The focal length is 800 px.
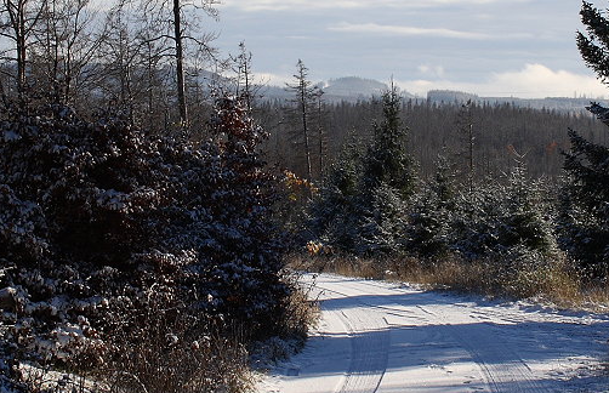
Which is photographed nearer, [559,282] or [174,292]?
[174,292]

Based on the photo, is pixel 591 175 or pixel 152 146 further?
pixel 591 175

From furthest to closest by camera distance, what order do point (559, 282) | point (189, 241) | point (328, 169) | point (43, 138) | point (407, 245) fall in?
point (328, 169) → point (407, 245) → point (559, 282) → point (189, 241) → point (43, 138)

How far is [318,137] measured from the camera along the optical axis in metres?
73.6

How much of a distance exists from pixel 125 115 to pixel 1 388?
4.88 m

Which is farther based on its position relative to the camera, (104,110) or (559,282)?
(559,282)

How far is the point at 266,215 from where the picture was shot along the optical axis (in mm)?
14409

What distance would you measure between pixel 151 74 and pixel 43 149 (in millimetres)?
17306

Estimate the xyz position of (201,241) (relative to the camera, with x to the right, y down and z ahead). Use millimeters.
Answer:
(-1572, 681, 12552)

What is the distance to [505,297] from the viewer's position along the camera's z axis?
19246 millimetres

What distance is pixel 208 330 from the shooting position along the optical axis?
1138 centimetres

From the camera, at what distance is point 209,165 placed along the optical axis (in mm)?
13681

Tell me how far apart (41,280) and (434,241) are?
2455 centimetres

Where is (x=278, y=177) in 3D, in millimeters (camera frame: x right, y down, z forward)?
(-482, -377, 15223)

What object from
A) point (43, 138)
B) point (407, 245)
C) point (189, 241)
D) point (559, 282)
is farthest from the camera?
point (407, 245)

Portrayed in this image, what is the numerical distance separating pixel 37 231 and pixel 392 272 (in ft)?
67.4

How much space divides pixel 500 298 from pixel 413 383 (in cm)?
966

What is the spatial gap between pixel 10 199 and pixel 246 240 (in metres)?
5.08

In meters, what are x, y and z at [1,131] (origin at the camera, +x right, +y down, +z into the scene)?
(-3.51, -0.77, 9.41)

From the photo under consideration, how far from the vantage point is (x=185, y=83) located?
980 inches

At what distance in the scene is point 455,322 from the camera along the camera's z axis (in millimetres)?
15913

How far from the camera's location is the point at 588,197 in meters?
21.2

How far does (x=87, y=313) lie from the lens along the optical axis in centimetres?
932
